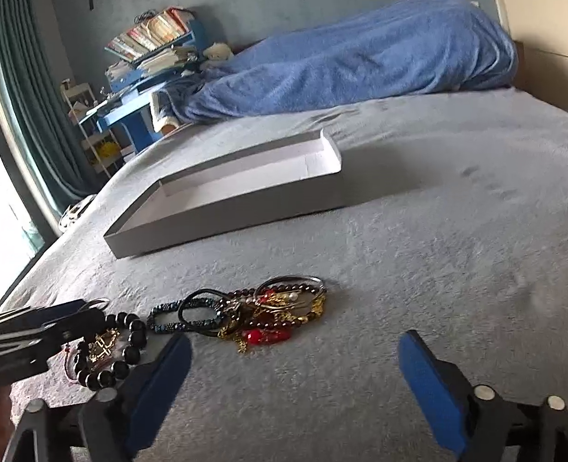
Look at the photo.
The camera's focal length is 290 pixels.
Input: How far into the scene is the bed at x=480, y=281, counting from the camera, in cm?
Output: Roughly 15 cm
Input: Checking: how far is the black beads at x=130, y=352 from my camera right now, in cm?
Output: Roughly 18 cm
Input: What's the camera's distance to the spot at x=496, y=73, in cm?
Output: Roughly 59 cm
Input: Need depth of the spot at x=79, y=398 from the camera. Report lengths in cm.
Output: Roughly 15 cm
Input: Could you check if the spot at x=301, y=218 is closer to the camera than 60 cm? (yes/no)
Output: Yes
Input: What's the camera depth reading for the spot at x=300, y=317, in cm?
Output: Roughly 17 cm
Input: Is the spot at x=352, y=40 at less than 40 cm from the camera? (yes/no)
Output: No
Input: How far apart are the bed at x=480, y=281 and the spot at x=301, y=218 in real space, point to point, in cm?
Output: Roughly 17 cm
